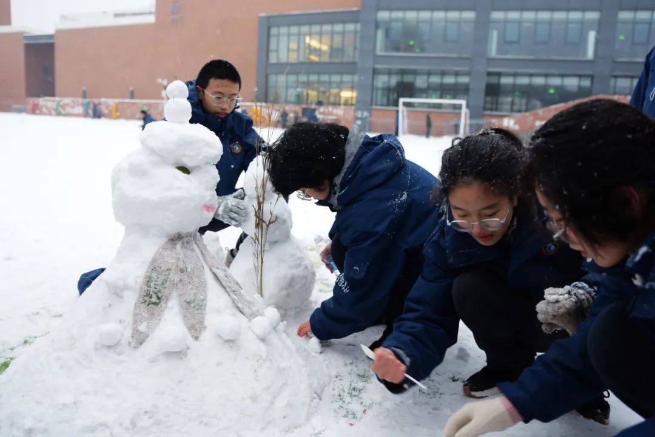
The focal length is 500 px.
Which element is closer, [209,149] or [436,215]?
[209,149]

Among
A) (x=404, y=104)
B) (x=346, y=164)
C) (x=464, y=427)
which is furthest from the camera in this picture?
(x=404, y=104)

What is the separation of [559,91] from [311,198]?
2410 centimetres

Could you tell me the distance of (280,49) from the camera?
28.8 meters

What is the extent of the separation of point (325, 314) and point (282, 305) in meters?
0.53

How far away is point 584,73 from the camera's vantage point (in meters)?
22.7

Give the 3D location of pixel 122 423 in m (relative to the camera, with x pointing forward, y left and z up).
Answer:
(1.54, 0.64, -0.64)

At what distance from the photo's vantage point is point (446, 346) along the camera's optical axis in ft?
6.23

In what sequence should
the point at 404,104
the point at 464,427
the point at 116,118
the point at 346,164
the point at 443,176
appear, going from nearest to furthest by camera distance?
the point at 464,427 < the point at 443,176 < the point at 346,164 < the point at 404,104 < the point at 116,118

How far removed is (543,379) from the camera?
1408 mm

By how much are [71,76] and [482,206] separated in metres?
39.8

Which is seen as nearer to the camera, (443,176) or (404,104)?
(443,176)

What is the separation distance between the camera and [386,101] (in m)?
25.0

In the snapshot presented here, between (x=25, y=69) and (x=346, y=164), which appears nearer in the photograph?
(x=346, y=164)

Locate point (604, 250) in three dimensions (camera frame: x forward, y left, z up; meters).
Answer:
(1.16, -0.65, -0.07)

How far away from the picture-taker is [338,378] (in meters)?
2.11

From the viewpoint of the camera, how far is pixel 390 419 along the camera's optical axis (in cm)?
184

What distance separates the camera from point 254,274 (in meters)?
2.67

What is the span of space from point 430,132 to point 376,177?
63.2ft

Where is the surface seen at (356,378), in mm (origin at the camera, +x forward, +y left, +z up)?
(2133, -126, -687)

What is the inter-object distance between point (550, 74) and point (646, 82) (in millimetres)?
23286

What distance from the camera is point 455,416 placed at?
4.76ft

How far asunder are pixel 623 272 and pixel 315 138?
124 centimetres
